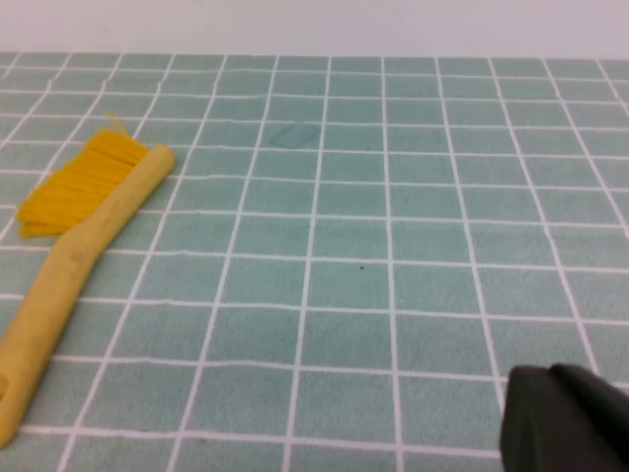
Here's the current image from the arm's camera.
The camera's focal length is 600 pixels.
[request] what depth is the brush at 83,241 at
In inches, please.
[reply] 13.4 in
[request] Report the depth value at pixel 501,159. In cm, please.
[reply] 42.7 cm
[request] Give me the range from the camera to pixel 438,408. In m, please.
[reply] 0.279 m
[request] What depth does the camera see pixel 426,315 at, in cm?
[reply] 32.0 cm
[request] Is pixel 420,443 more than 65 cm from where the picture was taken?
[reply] No
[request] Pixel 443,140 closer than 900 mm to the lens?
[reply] Yes
